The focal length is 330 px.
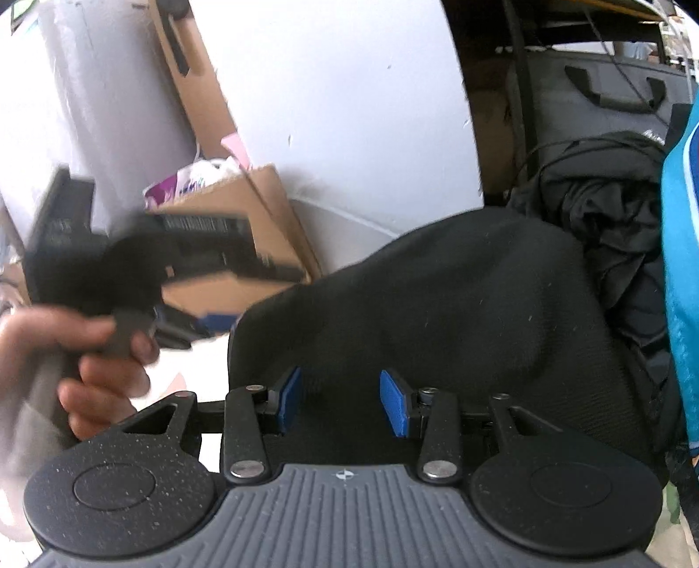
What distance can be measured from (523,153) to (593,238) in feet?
0.79

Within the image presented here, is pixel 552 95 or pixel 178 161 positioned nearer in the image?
pixel 552 95

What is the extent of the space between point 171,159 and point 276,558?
70.7 cm

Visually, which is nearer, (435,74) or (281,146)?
(435,74)

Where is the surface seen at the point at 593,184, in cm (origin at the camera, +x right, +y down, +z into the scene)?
(21.9, -9.1, 22.2)

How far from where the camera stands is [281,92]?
0.29 metres

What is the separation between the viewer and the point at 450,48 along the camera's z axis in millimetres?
247

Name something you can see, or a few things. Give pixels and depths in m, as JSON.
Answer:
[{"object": "grey case", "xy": [592, 108], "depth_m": 0.349}, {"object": "white wall panel", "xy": [341, 108], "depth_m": 0.296}]

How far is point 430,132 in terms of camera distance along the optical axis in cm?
30.3

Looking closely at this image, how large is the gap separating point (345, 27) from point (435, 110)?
4.90 inches

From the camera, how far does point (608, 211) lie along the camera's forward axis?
0.21m

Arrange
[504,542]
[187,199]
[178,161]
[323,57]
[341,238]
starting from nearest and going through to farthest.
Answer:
1. [504,542]
2. [323,57]
3. [187,199]
4. [341,238]
5. [178,161]

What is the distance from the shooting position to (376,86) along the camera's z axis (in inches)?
11.02

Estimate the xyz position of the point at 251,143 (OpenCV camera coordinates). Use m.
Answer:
(-0.107, -0.155, 0.324)

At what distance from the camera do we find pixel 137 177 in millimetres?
501

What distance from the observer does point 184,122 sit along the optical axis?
0.59 m

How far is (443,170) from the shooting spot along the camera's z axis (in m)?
0.33

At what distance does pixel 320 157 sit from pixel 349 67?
10.2cm
